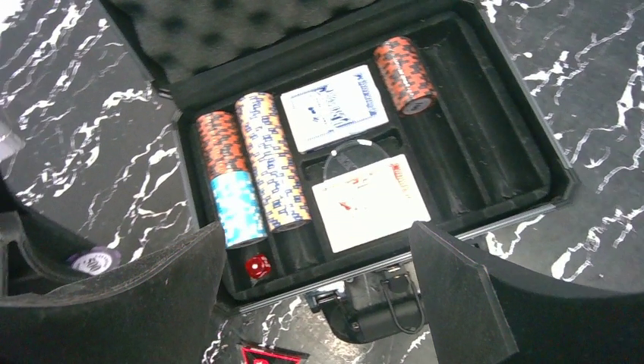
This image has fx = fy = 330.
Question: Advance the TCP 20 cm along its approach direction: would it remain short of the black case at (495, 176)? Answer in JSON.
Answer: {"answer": false}

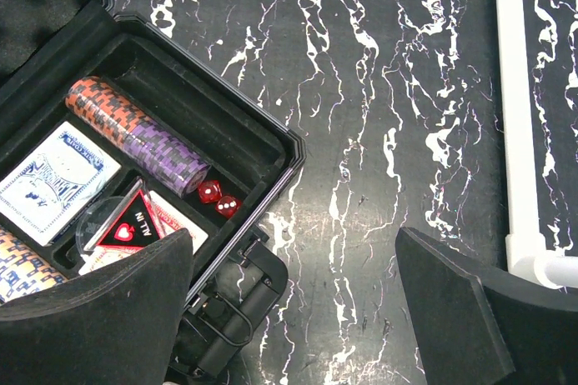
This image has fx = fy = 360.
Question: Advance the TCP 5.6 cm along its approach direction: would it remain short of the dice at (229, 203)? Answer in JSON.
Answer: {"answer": true}

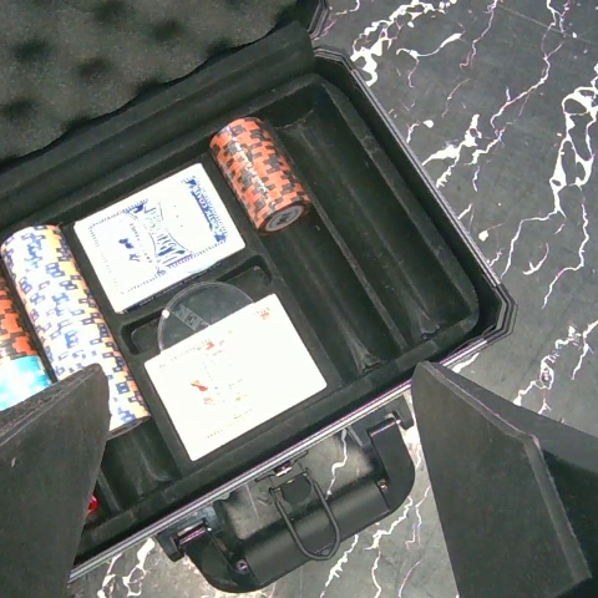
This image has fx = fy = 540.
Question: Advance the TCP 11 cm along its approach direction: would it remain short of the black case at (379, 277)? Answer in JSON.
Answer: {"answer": true}

